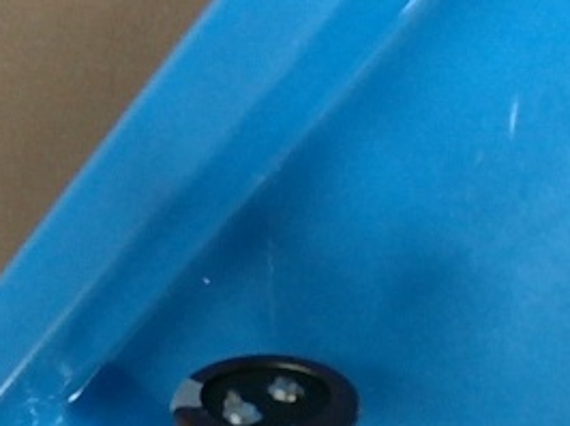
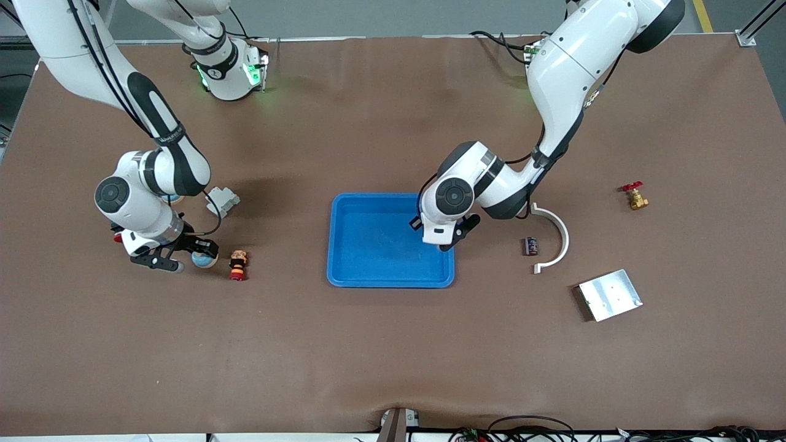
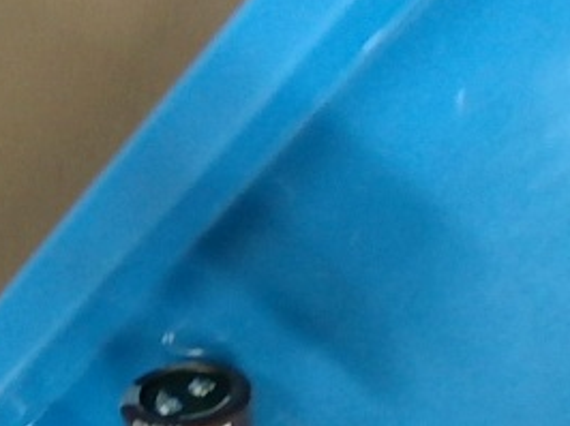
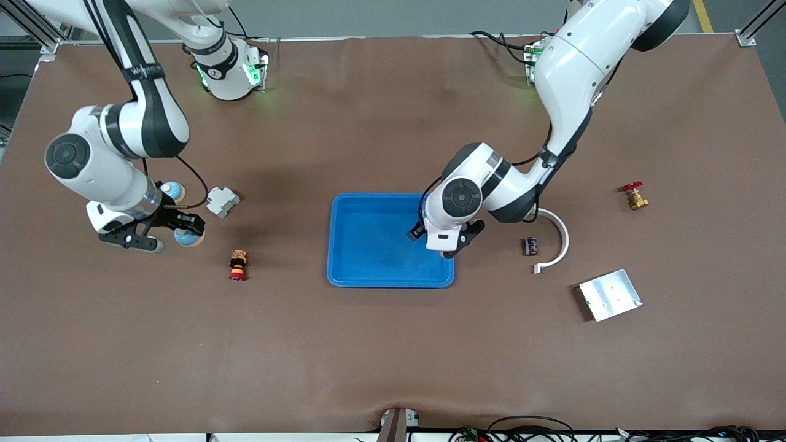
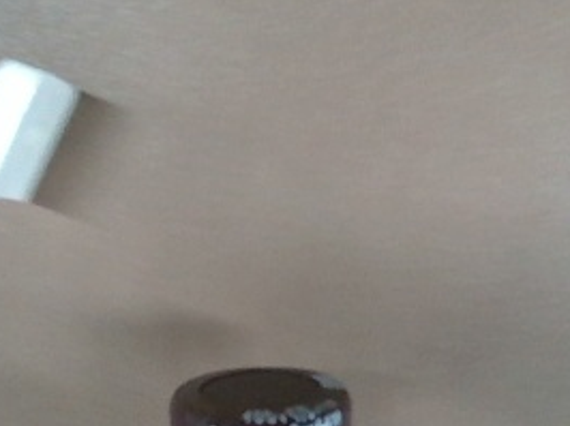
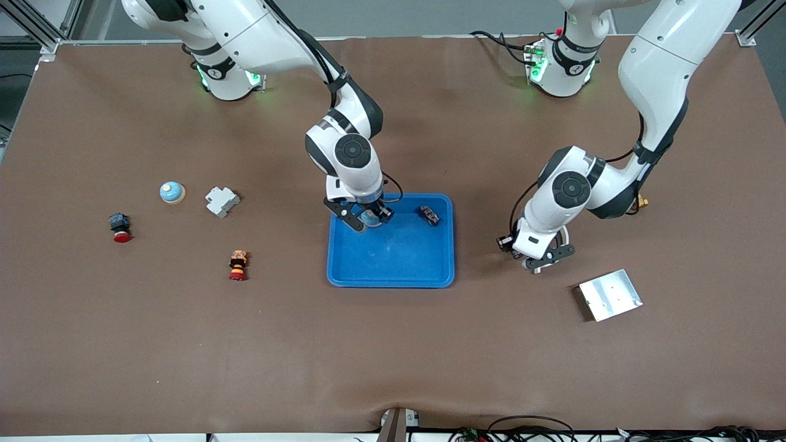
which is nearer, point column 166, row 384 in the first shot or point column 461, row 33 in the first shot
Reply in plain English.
Point column 461, row 33 in the first shot, by the look of it.
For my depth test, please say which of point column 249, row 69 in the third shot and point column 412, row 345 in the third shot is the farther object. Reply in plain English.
That would be point column 412, row 345 in the third shot.
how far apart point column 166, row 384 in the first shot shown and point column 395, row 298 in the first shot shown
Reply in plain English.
That's roughly 5.2 centimetres.
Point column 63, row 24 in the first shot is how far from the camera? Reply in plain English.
It's 15.3 centimetres away.
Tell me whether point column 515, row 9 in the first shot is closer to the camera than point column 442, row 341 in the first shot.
Yes.
